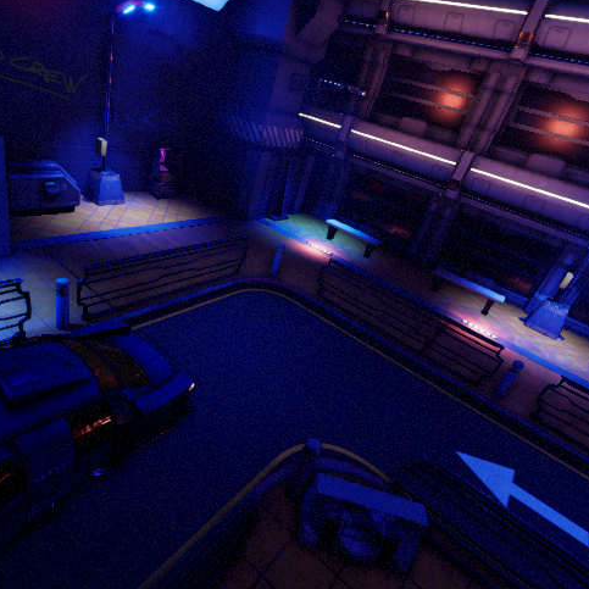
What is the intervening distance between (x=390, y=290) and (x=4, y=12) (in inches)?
492

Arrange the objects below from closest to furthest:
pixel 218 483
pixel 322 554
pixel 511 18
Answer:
1. pixel 322 554
2. pixel 218 483
3. pixel 511 18

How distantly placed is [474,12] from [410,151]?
4.61m

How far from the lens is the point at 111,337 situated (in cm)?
604

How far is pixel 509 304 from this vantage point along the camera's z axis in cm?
1604

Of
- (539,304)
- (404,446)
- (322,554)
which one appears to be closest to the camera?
(322,554)

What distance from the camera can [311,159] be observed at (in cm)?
1787

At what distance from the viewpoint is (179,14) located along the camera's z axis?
13.6 metres

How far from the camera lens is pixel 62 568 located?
14.0 ft

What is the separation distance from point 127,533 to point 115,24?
1417 cm

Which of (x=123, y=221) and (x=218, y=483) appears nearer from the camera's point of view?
(x=218, y=483)

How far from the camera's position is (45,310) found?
25.2 ft

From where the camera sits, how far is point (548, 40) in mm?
12925

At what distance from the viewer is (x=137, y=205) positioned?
46.6 feet

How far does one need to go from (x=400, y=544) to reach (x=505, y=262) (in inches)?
539

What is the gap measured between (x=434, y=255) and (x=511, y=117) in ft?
18.2

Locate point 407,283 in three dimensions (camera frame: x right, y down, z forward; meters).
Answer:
(4.17, -0.41, 14.93)

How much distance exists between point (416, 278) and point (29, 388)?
46.0 feet

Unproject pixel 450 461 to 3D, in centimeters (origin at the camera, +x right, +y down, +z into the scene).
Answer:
(295, 320, 769)

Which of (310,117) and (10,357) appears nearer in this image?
(10,357)

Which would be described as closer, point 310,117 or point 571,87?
point 571,87

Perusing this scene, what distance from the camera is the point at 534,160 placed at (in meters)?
14.5

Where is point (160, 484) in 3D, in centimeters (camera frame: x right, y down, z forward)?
(-195, 275, 548)
